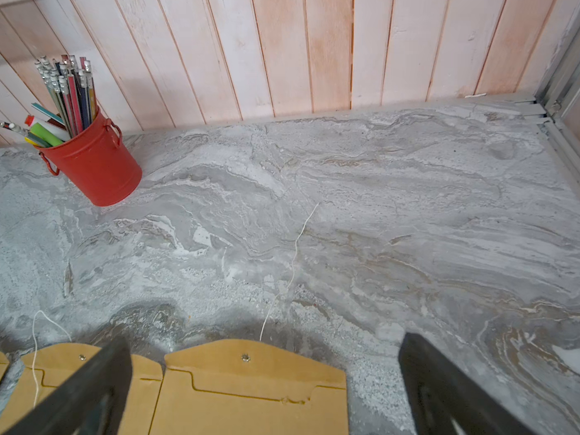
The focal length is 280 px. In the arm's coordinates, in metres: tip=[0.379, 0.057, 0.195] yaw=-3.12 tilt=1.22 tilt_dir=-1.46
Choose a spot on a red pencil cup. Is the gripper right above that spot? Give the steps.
Red pencil cup: at (95, 160)
Spot straight below the gripper: (320, 419)
Offset right in the picture ≈ -0.277 m
Offset up in the picture ≈ 0.267 m
Picture right, in the arm's axes = (cos(yaw), sin(yaw)) = (cos(-3.12), sin(-3.12)) = (-1.000, -0.022)
Picture up, in the arm's axes = (-sin(yaw), cos(yaw)) = (0.022, -1.000)
Move = offset right × picture right + offset up × picture up = -0.277 × (-1.000, -0.022) + 0.267 × (0.022, -1.000) = (0.283, -0.261) m
New position = tip + move = (0.379, 0.057) + (0.283, -0.261) = (0.662, -0.204) m
Length of the move = √(0.283² + (-0.261)²) = 0.385 m
Lined up (within 0.02 m)? 0.385 ≥ 0.02, so no
